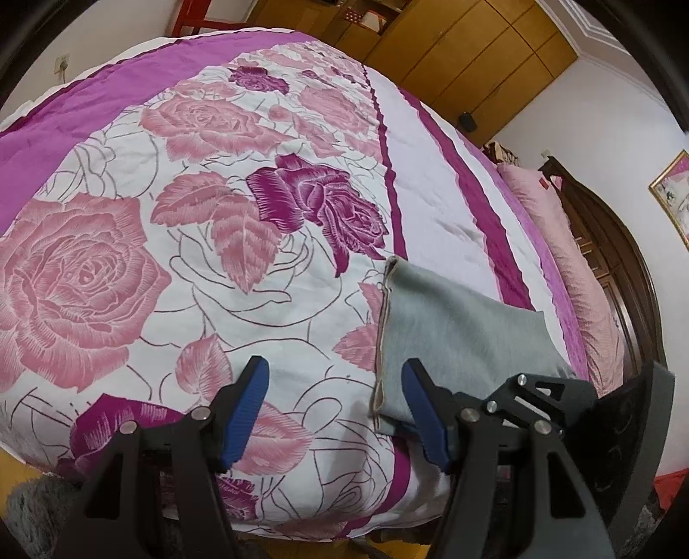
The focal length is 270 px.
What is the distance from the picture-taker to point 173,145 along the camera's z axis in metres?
0.14

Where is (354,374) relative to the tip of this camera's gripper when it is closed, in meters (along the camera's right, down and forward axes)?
(0.012, 0.012, 0.017)

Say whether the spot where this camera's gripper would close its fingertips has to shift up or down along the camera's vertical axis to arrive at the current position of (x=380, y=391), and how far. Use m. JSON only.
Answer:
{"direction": "down", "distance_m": 0.024}

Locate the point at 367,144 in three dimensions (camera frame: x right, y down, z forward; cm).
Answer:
(4.6, -20.0, 31.1)

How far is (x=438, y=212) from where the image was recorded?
0.33m

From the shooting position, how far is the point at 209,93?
19.7cm

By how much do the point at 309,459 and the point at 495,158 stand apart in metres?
2.28

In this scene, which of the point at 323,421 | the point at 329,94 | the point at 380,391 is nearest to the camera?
the point at 323,421

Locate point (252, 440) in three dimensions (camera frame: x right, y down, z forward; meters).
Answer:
(-0.035, 0.064, 0.098)

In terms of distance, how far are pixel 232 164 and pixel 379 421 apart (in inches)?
7.72

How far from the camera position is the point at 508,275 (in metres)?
0.39

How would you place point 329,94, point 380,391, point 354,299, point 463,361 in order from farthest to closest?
point 329,94, point 463,361, point 354,299, point 380,391

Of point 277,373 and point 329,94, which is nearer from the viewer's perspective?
point 277,373

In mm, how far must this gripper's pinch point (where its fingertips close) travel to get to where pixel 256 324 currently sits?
44

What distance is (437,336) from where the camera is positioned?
198 millimetres

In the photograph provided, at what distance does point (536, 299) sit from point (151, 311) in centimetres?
65.8

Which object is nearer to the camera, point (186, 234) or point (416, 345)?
point (186, 234)

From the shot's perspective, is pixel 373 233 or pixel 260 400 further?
pixel 373 233

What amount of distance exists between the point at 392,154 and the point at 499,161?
6.247 ft

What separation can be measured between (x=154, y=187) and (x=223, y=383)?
123mm

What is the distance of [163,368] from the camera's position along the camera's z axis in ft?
0.31

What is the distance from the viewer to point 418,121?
626 mm

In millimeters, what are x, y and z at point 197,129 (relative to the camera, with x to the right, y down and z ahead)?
(-109, -132, 161)

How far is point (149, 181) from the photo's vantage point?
12.4 centimetres

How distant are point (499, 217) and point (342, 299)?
633 mm

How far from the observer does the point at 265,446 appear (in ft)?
0.33

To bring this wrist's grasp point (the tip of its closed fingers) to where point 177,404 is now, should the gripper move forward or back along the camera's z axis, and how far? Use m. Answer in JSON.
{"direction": "back", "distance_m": 0.040}
